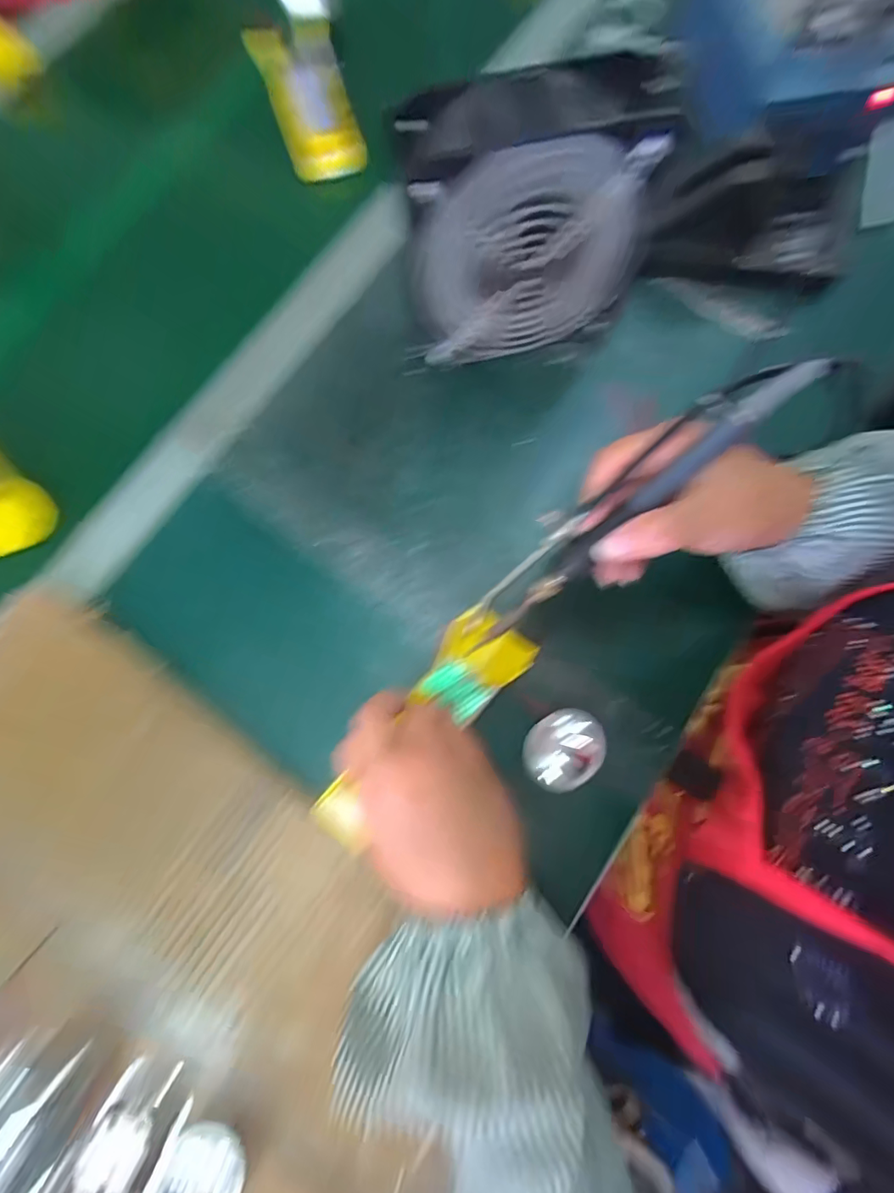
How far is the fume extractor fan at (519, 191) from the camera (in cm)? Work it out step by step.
Endpoints: (535, 67), (535, 352)
Actual size ~ 18.5 cm
Size in pixels = 352 - 67 = 285 px
Focal length ~ 490 px
Depth = focal length * actual size / size in pixels = 490 * 18.5 / 285 = 31.8 cm
